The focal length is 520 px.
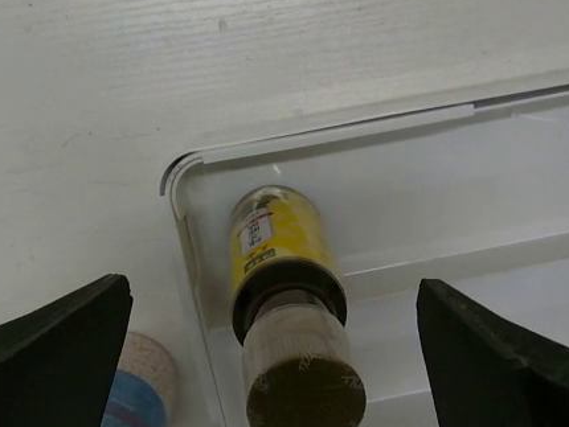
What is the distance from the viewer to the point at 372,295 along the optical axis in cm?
27.6

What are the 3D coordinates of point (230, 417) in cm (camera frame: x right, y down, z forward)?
(-2.9, 11.1, 27.8)

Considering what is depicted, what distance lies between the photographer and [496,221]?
0.271 m

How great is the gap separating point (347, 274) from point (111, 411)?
13.1 cm

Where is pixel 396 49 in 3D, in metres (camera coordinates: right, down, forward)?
(0.055, -0.080, 0.256)

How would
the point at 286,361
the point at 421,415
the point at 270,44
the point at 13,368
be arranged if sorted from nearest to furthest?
1. the point at 13,368
2. the point at 286,361
3. the point at 270,44
4. the point at 421,415

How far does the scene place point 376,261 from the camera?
10.73 inches

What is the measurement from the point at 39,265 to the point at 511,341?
248mm

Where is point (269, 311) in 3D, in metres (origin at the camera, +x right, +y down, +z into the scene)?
(-0.004, 0.026, 0.138)

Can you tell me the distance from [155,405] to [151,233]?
8.6 cm

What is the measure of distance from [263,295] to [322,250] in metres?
0.037

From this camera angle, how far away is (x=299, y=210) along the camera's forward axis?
0.216m

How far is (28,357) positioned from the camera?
0.313 ft

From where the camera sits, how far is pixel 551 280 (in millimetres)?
282

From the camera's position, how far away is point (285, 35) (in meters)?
0.252

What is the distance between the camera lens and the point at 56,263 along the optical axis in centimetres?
27.3

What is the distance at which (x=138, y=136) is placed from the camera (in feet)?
0.853

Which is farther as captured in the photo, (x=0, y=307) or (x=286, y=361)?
(x=0, y=307)

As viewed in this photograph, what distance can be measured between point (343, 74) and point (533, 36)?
9.6 cm

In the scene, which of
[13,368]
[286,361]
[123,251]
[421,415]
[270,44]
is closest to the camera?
[13,368]

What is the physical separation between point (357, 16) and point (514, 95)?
0.082m

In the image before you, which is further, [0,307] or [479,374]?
[0,307]

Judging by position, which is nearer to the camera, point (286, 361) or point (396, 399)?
point (286, 361)
